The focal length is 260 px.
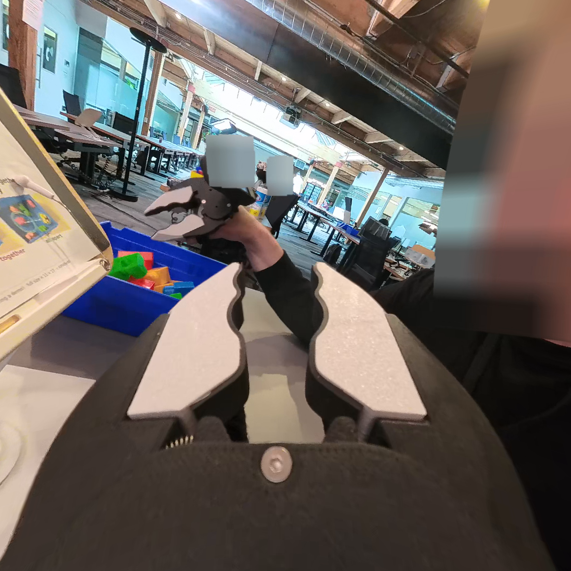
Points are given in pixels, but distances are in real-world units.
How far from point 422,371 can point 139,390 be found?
7.7cm

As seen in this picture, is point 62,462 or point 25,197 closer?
point 62,462

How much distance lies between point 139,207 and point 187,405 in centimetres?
419.2

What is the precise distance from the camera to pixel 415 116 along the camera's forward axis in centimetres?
394.6

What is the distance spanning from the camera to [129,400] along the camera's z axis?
6.3cm

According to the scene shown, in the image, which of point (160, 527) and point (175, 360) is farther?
point (175, 360)

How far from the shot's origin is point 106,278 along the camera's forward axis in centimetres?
35.9

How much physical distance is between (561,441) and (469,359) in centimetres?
11.3

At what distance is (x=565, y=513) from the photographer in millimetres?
253

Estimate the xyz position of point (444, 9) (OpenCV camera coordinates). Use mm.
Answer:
(1632, -2846, 2705)

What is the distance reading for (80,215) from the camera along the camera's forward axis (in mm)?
269

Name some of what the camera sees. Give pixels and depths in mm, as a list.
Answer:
- dark sleeve (287, 288): 525 mm

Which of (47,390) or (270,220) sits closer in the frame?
(47,390)

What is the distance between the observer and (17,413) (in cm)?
25.5

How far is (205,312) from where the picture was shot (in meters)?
0.09

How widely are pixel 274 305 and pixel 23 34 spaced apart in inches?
181.80

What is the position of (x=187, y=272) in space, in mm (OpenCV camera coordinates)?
(-226, -29, 572)

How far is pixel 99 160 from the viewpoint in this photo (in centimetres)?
414.0
